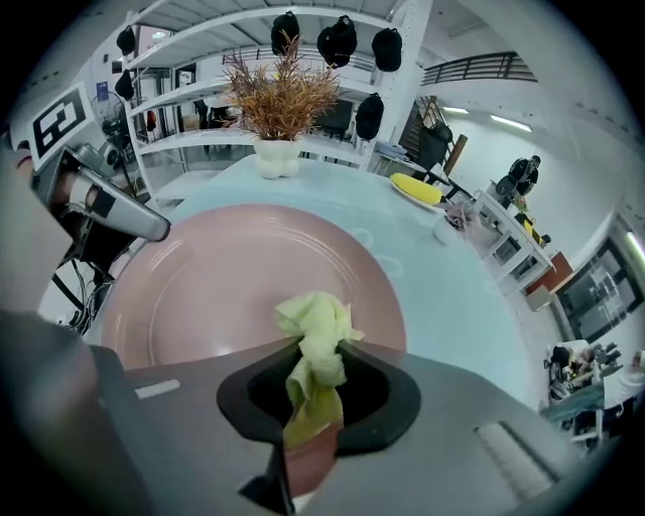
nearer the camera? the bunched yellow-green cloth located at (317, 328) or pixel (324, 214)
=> The bunched yellow-green cloth located at (317, 328).
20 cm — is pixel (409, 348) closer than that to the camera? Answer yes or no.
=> Yes.
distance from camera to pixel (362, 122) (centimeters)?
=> 65.2 cm.
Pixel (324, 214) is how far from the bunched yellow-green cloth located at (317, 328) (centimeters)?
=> 18.9 cm.
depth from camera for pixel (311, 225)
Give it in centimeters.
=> 17.5 cm.
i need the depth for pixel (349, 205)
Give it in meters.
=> 0.279 m.
